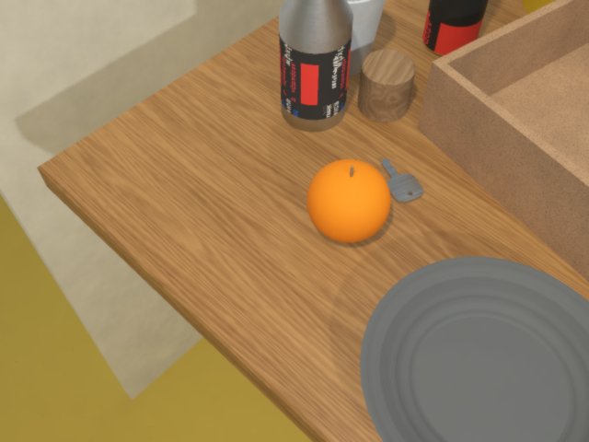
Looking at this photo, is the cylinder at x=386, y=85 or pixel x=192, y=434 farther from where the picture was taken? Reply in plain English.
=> Of the cylinder at x=386, y=85 and pixel x=192, y=434, the more remote from the camera is pixel x=192, y=434.
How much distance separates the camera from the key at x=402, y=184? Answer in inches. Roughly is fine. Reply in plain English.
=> From the viewpoint of this photo, the key at x=402, y=184 is 20 inches away.
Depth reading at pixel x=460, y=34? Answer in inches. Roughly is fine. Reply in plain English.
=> Pixel x=460, y=34 is at a depth of 23 inches.
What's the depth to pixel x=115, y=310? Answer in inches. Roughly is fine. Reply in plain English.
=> The distance from the camera to pixel x=115, y=310 is 40 inches.
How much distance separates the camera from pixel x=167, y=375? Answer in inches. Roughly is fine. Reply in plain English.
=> From the lens, pixel x=167, y=375 is about 51 inches away.
